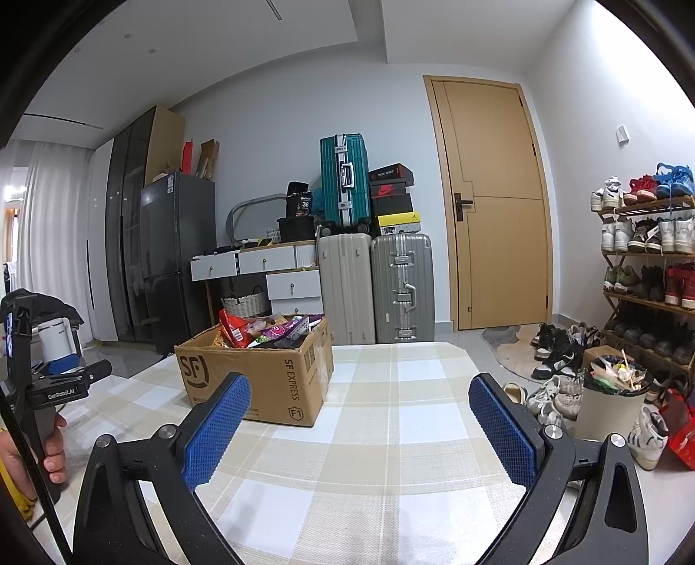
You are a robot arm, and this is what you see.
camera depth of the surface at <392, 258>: 1.8 m
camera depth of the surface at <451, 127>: 2.2 m
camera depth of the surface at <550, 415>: 0.8 m
